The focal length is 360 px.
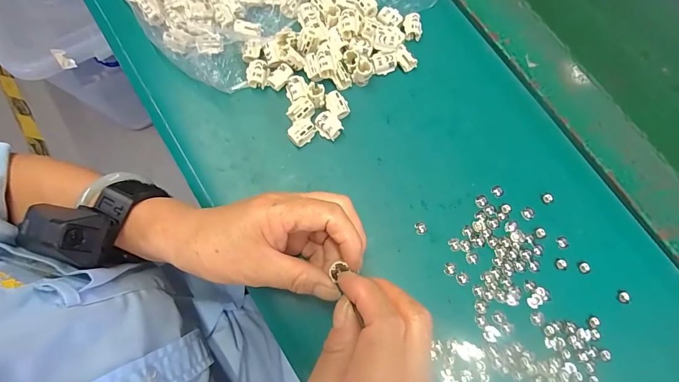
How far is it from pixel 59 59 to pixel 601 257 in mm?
914

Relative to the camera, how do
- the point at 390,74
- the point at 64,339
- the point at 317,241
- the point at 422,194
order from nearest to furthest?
the point at 64,339, the point at 317,241, the point at 422,194, the point at 390,74

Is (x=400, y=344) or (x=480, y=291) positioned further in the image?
(x=480, y=291)

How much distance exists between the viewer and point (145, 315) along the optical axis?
9.84 inches

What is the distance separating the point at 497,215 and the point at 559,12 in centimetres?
22.0

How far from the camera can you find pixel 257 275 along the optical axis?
23.1 centimetres

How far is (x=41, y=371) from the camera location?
0.18 meters

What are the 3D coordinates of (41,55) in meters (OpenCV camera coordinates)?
(-0.586, -0.266, 0.711)

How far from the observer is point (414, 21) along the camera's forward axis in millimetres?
335

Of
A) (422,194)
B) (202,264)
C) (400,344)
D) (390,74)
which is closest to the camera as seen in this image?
(400,344)

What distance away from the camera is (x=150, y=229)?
0.25 meters

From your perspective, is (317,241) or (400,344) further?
(317,241)

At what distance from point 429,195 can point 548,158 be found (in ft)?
0.37

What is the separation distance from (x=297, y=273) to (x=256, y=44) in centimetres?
20.7

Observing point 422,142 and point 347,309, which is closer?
point 347,309

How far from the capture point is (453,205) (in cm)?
30.4

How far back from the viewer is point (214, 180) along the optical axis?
30.2 centimetres

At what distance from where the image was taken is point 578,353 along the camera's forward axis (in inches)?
10.95

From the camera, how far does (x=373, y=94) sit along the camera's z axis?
33.3 centimetres

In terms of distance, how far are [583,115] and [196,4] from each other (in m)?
0.35

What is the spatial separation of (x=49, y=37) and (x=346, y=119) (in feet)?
2.48

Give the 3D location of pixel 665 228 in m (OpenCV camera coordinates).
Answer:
(0.269, 0.031, 0.298)

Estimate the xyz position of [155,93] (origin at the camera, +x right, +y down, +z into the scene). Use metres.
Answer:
(-0.164, -0.087, 0.323)
